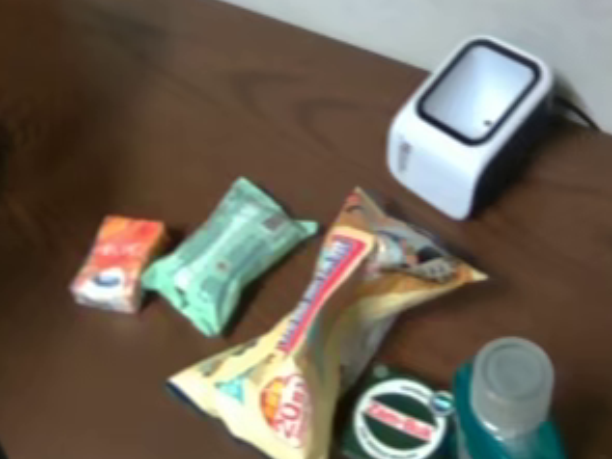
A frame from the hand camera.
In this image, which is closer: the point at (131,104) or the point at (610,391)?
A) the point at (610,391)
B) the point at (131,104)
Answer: A
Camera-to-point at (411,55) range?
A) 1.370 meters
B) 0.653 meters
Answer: B
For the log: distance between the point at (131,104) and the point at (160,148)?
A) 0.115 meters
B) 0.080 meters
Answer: B
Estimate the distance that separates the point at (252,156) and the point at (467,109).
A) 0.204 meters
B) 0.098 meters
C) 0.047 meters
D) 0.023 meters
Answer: A
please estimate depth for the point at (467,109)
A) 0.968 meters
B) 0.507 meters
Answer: B
